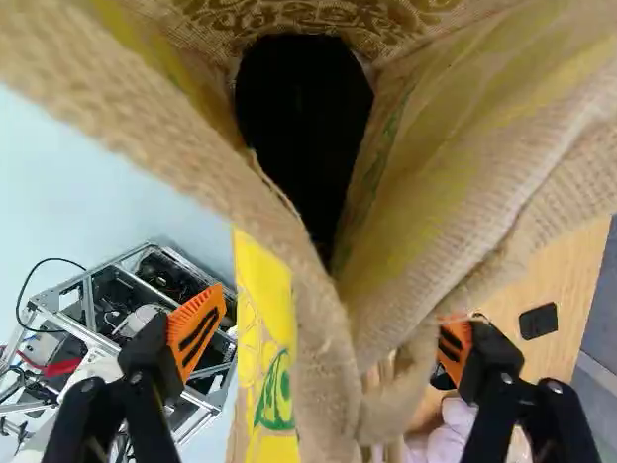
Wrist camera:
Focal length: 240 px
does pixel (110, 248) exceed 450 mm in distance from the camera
yes
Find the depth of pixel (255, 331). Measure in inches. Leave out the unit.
11.4
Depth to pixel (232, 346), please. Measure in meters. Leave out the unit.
0.845
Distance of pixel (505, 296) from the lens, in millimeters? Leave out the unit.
397
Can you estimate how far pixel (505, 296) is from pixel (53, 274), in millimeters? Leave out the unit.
1730
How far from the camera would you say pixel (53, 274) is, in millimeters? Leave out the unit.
1140
